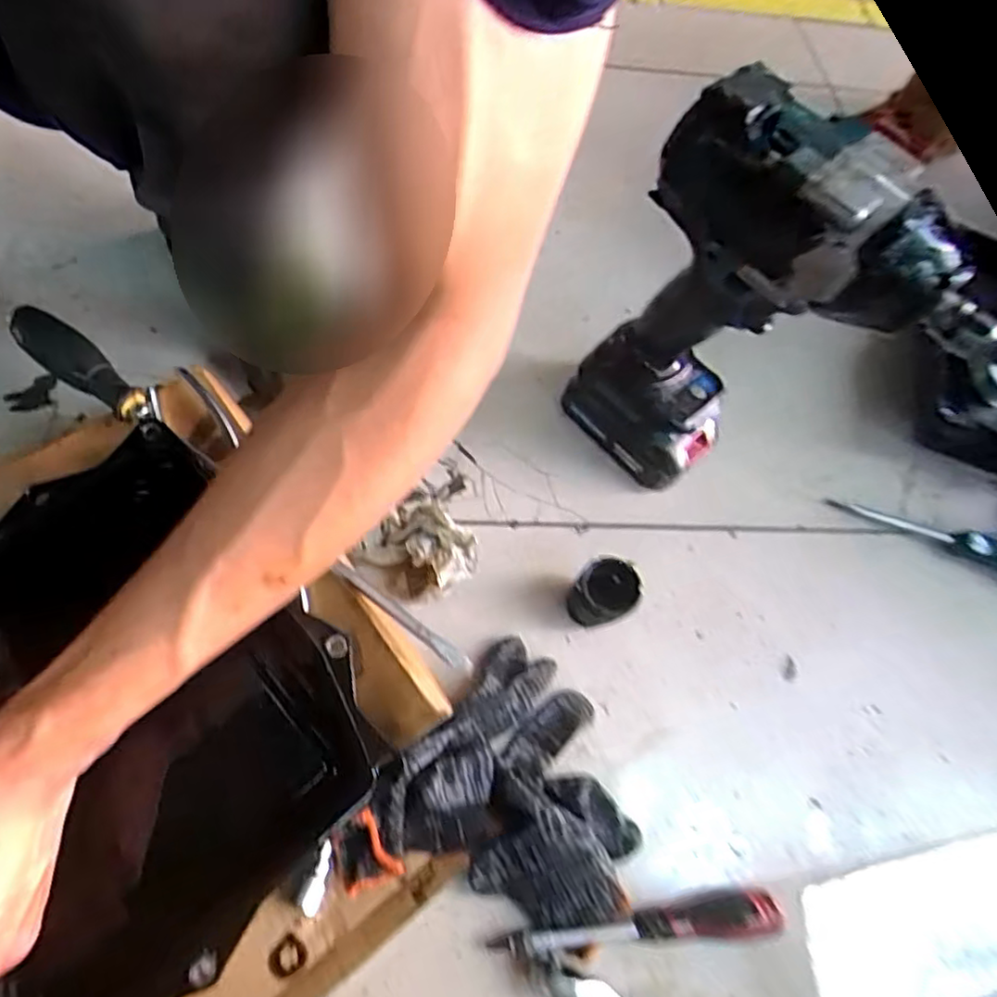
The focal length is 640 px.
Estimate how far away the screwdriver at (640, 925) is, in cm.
36.0
